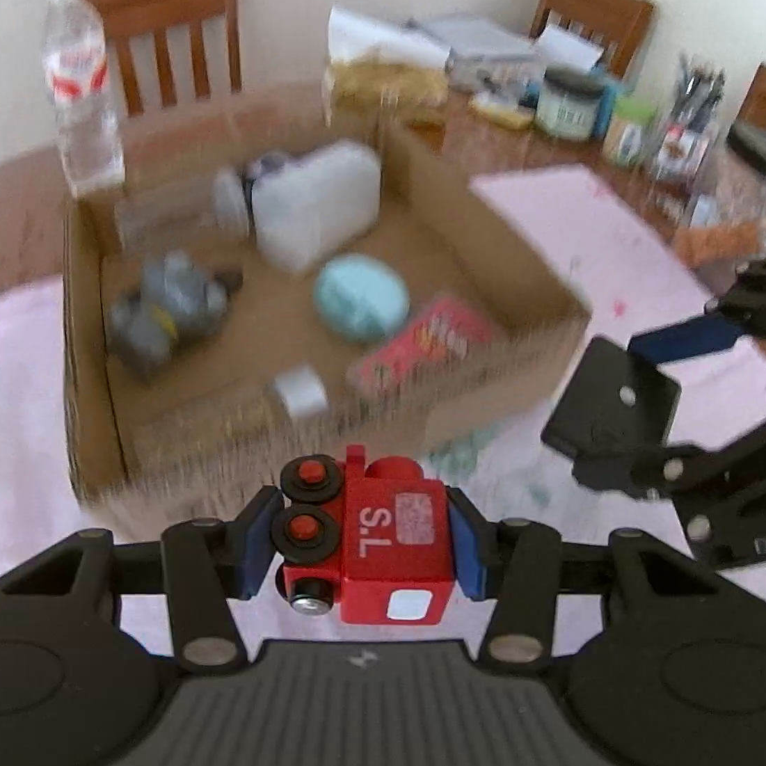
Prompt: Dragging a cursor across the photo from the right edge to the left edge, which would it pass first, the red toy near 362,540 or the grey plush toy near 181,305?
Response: The red toy

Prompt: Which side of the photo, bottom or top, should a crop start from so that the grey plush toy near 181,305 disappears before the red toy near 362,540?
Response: Top

